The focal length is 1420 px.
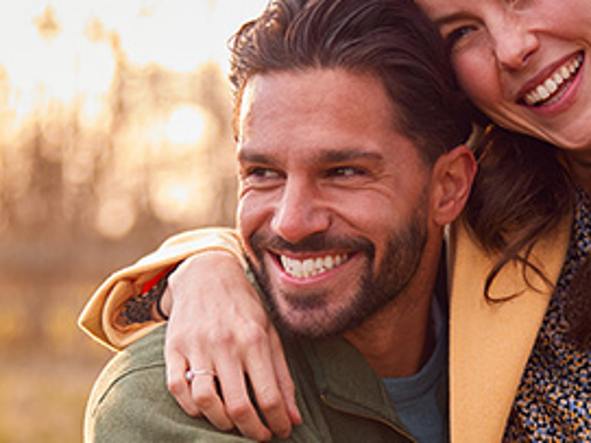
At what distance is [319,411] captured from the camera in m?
2.22

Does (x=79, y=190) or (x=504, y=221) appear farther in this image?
(x=79, y=190)

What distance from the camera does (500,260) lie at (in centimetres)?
233

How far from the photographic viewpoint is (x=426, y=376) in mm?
2437

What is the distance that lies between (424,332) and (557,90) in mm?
497

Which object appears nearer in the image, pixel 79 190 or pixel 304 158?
pixel 304 158

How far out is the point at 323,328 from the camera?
2.23 meters

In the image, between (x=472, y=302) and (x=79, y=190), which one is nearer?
(x=472, y=302)

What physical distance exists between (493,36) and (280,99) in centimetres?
36

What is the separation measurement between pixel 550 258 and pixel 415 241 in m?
0.23

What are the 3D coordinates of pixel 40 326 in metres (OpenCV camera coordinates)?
(-2.32, 0.95, 12.87)

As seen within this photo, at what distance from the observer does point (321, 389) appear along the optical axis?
2.21m

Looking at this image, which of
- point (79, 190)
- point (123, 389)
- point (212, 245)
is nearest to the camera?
point (123, 389)

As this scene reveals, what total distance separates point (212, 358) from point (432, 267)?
0.63 m

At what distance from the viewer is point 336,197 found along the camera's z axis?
2.29m

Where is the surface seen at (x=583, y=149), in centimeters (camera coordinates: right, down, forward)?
(48, -12, 236)

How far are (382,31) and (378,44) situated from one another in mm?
30

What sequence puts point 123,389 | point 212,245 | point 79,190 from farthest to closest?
point 79,190 > point 212,245 > point 123,389

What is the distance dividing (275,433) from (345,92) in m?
0.58

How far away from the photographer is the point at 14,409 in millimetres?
10147

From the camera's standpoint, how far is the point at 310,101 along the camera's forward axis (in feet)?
7.54

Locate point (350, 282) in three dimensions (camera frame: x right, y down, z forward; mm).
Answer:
(87, 98, 2268)

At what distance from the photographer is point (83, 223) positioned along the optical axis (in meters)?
13.0
